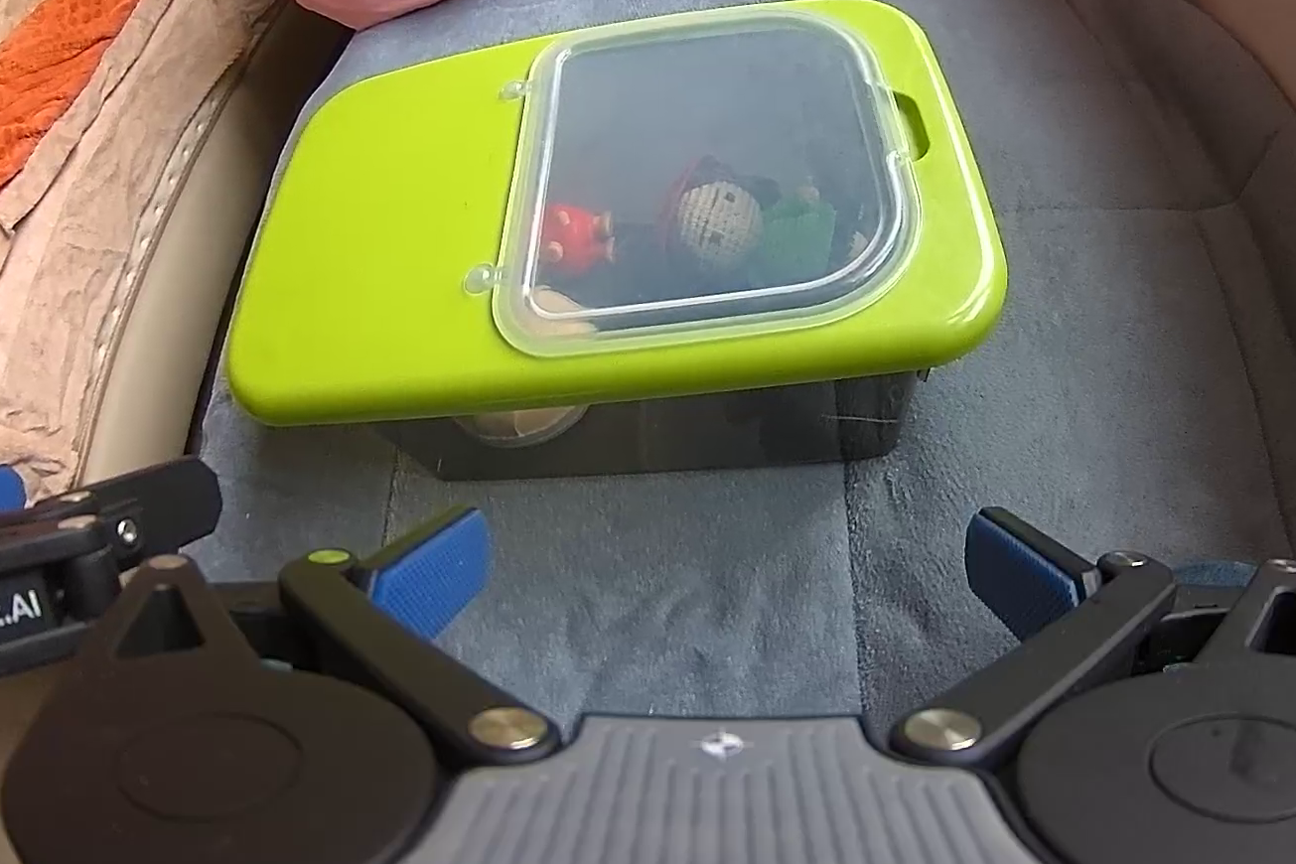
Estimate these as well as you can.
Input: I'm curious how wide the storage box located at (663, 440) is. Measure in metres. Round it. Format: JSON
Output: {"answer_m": 0.25}
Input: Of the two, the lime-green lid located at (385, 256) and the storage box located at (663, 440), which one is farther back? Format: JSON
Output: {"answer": "storage box"}
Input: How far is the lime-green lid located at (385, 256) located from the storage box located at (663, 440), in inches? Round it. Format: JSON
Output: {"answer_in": 7}
